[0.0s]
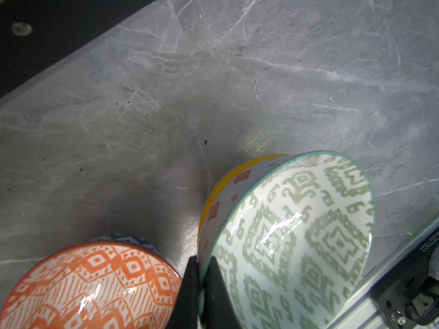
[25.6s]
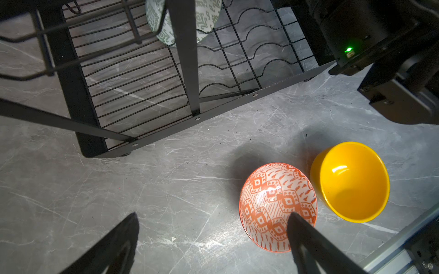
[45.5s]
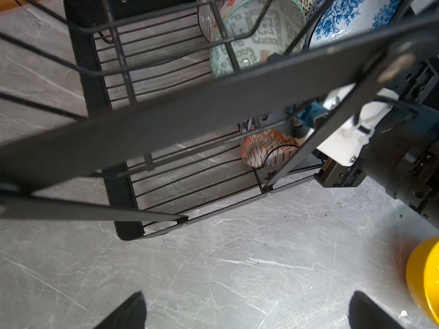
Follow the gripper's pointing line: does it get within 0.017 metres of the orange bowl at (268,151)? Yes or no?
no
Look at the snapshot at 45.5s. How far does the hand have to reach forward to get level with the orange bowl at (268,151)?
I'd say 0.205 metres.
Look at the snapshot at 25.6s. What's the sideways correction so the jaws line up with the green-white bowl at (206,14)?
Should be 0.009 metres left.
